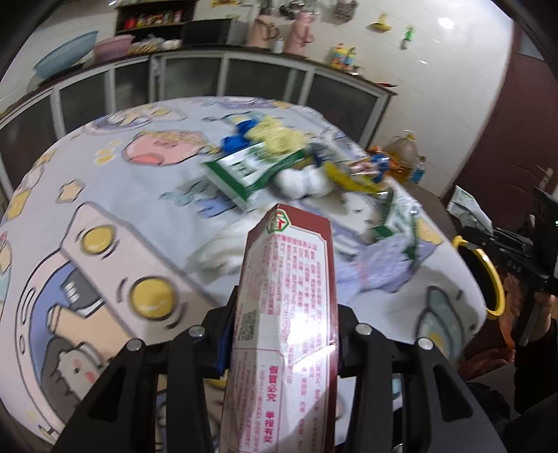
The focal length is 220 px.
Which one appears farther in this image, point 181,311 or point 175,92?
point 175,92

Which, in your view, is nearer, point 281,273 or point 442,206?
point 281,273

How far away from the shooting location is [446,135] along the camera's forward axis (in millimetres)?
1380

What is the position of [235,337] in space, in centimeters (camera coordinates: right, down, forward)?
(-1.7, 3.9, 7.6)

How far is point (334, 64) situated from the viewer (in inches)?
48.68

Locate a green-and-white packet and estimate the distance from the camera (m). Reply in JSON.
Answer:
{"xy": [251, 171], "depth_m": 0.259}

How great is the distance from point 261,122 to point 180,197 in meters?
0.177

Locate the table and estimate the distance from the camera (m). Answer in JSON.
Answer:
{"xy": [105, 195], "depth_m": 0.213}

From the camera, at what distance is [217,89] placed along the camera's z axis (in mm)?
1171

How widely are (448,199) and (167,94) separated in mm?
2785

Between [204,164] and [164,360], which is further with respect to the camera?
[204,164]

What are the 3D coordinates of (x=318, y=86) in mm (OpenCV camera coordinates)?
(246, -931, 1062)

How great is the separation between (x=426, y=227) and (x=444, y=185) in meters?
2.097

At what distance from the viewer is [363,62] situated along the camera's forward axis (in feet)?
3.934

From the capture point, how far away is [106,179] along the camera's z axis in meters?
0.230

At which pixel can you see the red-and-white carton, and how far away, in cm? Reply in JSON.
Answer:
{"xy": [286, 314], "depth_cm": 7.3}

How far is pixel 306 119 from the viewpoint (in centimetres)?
56.4

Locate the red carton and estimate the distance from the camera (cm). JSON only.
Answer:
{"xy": [286, 331], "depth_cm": 6.9}

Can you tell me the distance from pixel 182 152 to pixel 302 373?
0.354 meters

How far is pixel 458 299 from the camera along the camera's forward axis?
0.222m

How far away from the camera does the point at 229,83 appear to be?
3.752ft
